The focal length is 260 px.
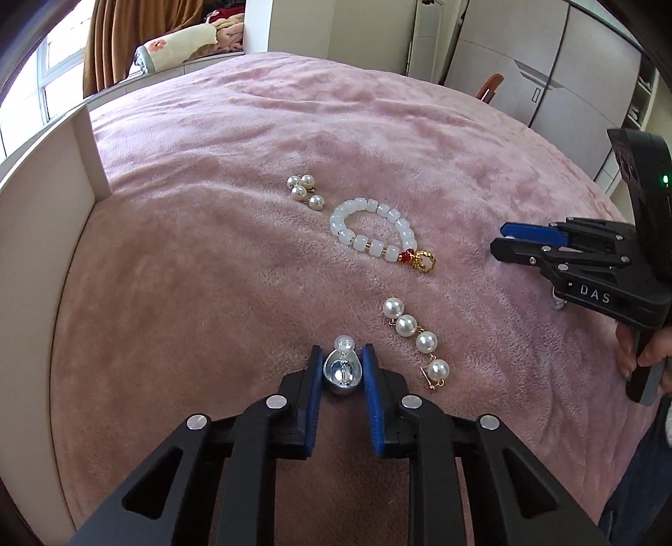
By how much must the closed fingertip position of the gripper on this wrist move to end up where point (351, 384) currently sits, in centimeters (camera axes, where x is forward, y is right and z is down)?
(-2.6, 0.6, 0.6)

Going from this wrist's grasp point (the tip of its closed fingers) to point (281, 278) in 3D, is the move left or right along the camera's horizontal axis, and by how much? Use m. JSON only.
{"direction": "left", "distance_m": 0.031}

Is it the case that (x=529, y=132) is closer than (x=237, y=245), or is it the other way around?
(x=237, y=245)

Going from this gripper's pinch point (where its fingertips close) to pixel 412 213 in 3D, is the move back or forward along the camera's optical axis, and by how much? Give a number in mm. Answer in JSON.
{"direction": "forward", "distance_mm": 60}

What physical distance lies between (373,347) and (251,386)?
0.190 feet

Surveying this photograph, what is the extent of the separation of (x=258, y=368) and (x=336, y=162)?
18.4 centimetres

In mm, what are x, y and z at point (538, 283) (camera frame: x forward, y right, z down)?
(162, 161, -5)

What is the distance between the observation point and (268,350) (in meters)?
0.113

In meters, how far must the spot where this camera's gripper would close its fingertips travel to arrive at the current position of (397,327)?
0.034

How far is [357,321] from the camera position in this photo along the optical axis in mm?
131

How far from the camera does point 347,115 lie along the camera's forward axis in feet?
0.916

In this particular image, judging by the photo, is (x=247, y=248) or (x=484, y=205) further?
(x=484, y=205)

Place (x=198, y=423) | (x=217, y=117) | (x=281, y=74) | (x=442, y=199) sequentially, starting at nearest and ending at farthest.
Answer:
(x=198, y=423) → (x=442, y=199) → (x=217, y=117) → (x=281, y=74)

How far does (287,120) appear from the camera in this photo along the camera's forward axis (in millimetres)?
251

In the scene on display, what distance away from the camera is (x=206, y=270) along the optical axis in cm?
13.1

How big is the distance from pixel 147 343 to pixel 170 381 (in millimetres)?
25

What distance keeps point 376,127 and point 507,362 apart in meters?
0.282

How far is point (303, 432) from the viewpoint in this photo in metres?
0.066

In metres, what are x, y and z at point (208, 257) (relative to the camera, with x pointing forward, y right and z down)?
(0.136, -0.076, -0.019)

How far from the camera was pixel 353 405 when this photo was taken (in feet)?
0.344

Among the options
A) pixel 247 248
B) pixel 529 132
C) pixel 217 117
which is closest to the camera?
pixel 247 248

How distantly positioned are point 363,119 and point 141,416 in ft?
1.172

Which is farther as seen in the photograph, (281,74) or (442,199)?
(281,74)

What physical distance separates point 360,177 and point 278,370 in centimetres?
16.9

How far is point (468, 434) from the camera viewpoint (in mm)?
63

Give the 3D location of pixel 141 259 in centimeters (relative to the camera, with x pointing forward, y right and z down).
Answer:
(12.7, -12.4, -1.9)

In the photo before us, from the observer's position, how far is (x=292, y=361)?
0.113 m
